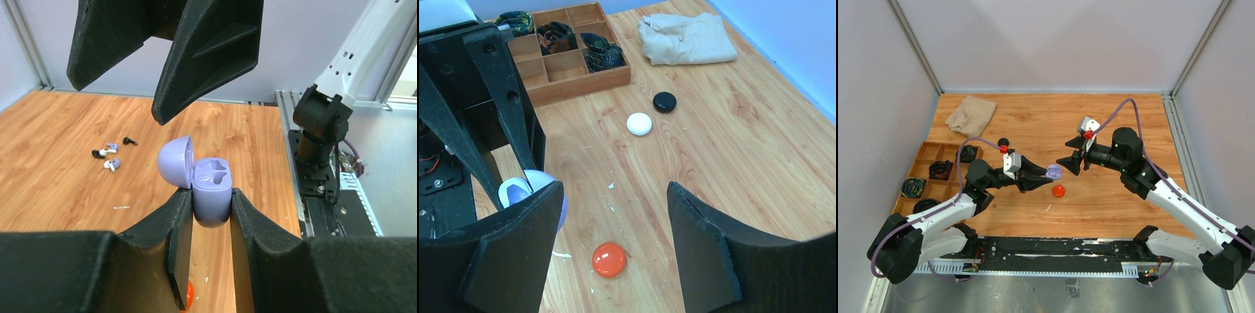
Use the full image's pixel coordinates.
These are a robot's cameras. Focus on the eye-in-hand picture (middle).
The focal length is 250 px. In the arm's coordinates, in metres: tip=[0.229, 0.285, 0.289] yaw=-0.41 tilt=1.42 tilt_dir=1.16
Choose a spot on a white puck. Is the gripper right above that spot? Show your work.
White puck: pixel (639, 124)
Where the gripper would land: (613, 260)
Gap right in the picture ≈ 0.043 m
Gap up in the picture ≈ 0.247 m
Picture right, in the arm's axes = (cos(yaw), sin(yaw)) = (cos(-0.41), sin(-0.41)) = (0.917, -0.399)
Picture up, in the arm's axes = (-sin(yaw), cos(yaw)) = (0.399, 0.917)
Move = gap right × picture right + gap up × picture up = 0.043 × (0.917, -0.399) + 0.247 × (0.399, 0.917) = (0.138, 0.209) m
Target = tip + move = (0.229, 0.285) + (0.138, 0.209) = (0.367, 0.494) m
Distance to move = √(0.138² + 0.209²) = 0.250 m
Lined up (within 0.02 m)? 0.250 ≥ 0.02, so no
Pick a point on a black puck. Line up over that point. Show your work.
Black puck: pixel (664, 102)
Where the gripper would land: (613, 260)
Gap right in the picture ≈ 0.097 m
Gap up in the picture ≈ 0.305 m
Picture right, in the arm's axes = (cos(yaw), sin(yaw)) = (cos(-0.41), sin(-0.41)) = (0.917, -0.399)
Picture up, in the arm's axes = (-sin(yaw), cos(yaw)) = (0.399, 0.917)
Move = gap right × picture right + gap up × picture up = 0.097 × (0.917, -0.399) + 0.305 × (0.399, 0.917) = (0.211, 0.241) m
Target = tip + move = (0.229, 0.285) + (0.211, 0.241) = (0.440, 0.526) m
Distance to move = √(0.211² + 0.241²) = 0.320 m
Already lined up (within 0.02 m)? 0.320 ≥ 0.02, so no
